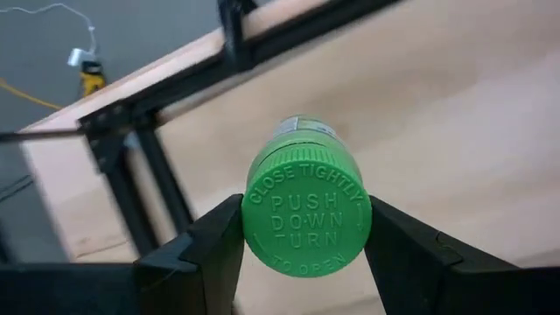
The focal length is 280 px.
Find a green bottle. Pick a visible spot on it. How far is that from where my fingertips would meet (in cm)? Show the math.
Where the fingertips would meet: at (308, 209), depth ≈ 11.0 cm
Green bottle: at (306, 210), depth ≈ 9.2 cm
Forward = object depth - fingertip depth = 9.2 - 11.0 = -1.8 cm
Right of the fingertips ≈ -0.2 cm
Down from the fingertips ≈ -0.3 cm
Total distance = sqrt(forward^2 + right^2 + down^2) = sqrt((-1.8)^2 + (-0.2)^2 + (-0.3)^2) = 1.8 cm
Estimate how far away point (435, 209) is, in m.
0.207
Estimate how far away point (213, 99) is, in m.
0.233
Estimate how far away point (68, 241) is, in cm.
34.7
